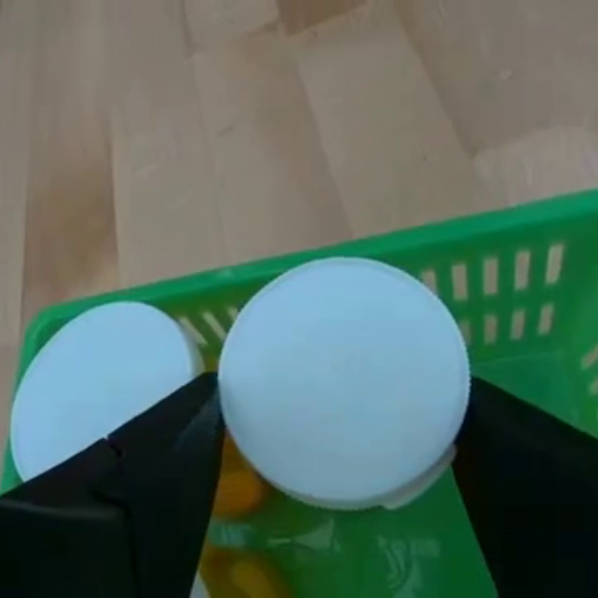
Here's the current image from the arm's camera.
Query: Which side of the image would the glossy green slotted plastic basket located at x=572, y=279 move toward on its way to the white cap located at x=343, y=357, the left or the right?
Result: Left.
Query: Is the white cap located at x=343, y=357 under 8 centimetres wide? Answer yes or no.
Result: Yes.
